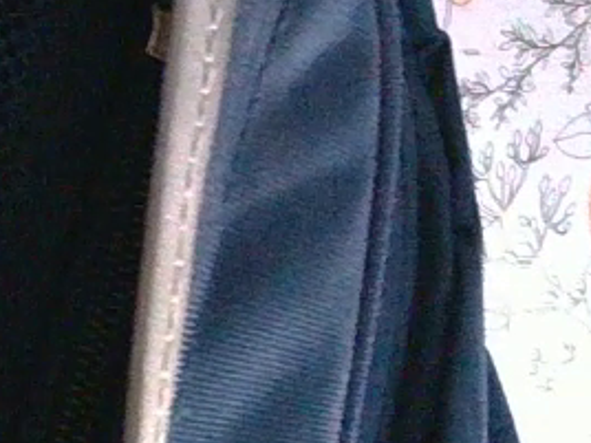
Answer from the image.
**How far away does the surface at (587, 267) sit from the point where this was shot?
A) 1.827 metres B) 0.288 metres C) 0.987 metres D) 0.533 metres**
B)

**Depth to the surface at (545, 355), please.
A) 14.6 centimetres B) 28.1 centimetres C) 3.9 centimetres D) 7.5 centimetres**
B)

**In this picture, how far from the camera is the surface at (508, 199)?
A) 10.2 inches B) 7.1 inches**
A)

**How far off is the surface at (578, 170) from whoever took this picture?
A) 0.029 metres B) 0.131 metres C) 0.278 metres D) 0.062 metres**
C)

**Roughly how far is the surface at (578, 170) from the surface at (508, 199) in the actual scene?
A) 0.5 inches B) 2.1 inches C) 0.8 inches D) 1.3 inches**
D)

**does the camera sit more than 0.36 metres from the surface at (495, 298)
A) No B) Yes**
A)

